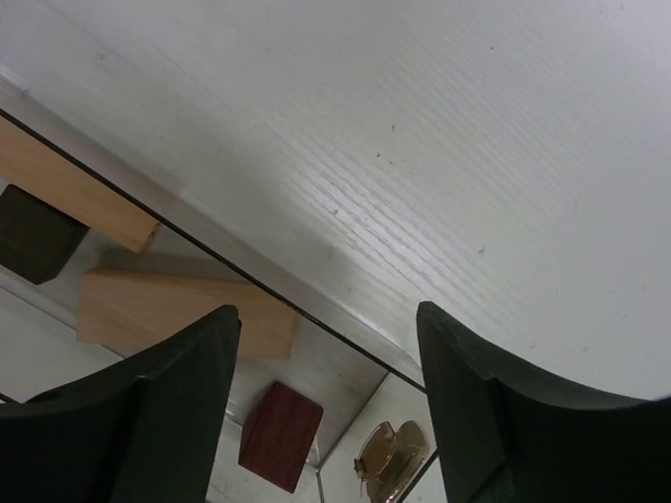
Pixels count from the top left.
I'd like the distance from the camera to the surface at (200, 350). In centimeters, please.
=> About 10.9 cm
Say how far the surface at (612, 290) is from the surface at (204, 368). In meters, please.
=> About 0.222 m
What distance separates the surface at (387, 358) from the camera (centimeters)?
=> About 21.8 cm
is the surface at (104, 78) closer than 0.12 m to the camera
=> No
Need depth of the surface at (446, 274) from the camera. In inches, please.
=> About 8.5 in
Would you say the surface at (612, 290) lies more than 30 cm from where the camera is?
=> No
